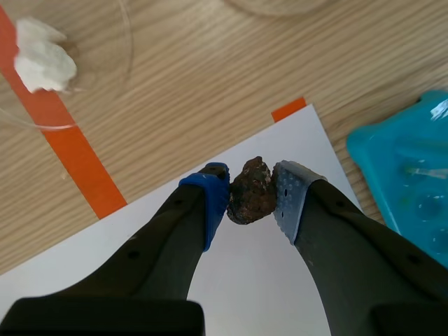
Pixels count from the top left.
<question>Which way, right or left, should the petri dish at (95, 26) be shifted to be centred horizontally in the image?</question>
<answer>Right.</answer>
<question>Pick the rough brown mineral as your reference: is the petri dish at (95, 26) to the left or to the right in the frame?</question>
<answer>Left.</answer>
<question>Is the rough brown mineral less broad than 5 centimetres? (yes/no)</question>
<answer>Yes.</answer>
